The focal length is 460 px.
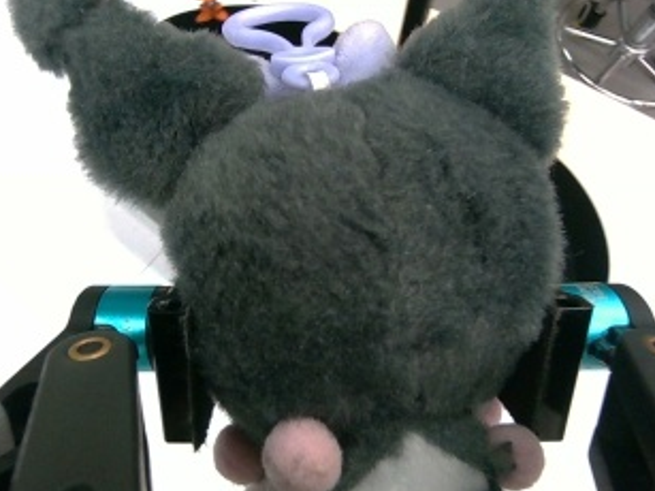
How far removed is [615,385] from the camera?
0.235 feet

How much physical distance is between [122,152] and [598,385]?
0.271 meters

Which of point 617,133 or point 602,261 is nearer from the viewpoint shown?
point 602,261

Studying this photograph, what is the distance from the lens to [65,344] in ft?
0.223

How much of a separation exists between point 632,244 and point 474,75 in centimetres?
27.2

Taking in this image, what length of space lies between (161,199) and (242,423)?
32mm

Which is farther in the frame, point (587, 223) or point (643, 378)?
point (587, 223)

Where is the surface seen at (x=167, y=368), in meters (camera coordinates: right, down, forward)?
(-0.028, 0.021, 0.078)

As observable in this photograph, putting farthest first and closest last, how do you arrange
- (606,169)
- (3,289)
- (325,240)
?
1. (606,169)
2. (3,289)
3. (325,240)

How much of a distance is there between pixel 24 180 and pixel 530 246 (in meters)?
0.295

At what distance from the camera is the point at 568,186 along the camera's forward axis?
0.259 m

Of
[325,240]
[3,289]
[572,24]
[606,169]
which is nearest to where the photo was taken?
[325,240]

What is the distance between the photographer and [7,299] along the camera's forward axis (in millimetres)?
236

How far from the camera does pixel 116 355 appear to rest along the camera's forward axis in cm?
6.6

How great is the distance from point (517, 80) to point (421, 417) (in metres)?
0.046

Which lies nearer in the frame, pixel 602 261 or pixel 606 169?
pixel 602 261

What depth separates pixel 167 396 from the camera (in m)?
0.079

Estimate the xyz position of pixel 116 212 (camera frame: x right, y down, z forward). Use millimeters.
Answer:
(-124, -19, 263)

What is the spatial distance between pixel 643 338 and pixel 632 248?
246 millimetres

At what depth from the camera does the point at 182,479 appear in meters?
0.218

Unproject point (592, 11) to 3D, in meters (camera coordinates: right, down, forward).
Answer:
(0.610, -0.541, 1.109)

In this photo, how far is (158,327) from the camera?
0.078m

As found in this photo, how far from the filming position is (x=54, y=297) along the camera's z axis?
240mm
